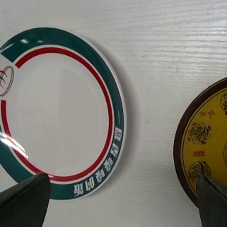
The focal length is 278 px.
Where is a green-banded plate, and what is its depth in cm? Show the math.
Pixel: (53, 121)
Edges: (53, 27), (53, 199)
Size in the image = 199 - 27 = 172 px
True size: about 19.5 cm
Distance = focal length * true size / size in the image = 278 * 19.5 / 172 = 31.5 cm
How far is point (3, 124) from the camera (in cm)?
35.6
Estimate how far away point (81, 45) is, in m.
0.286
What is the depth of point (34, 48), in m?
0.314
